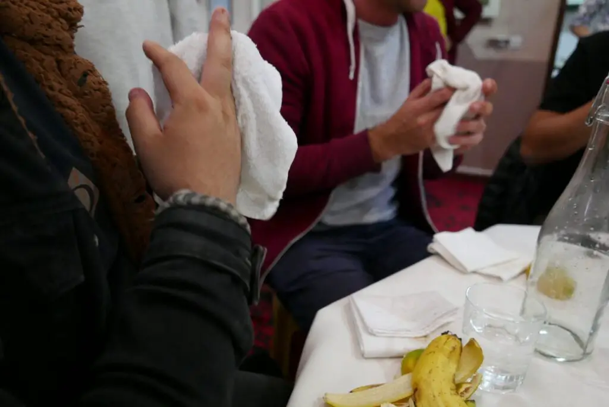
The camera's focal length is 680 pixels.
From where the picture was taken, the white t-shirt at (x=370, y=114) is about 1.61 metres away.
